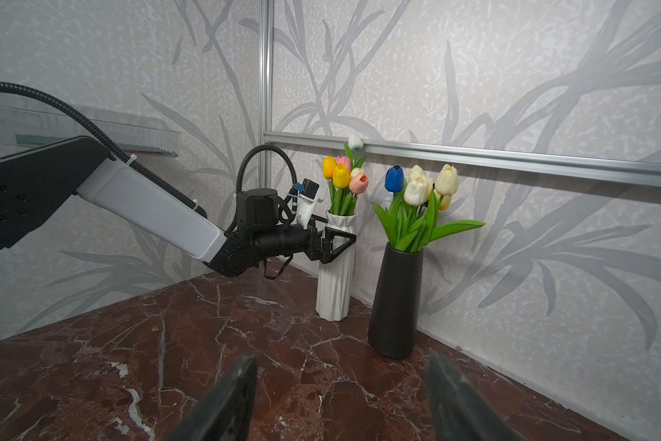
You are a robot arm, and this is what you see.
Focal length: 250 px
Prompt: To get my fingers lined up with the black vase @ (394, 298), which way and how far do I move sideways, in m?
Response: 0.110 meters right, more or less.

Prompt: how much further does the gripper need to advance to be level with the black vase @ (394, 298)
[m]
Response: 0.298 meters in the pointing direction.

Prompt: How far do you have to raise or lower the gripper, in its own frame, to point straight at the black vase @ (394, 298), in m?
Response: Shift 0.246 meters down.

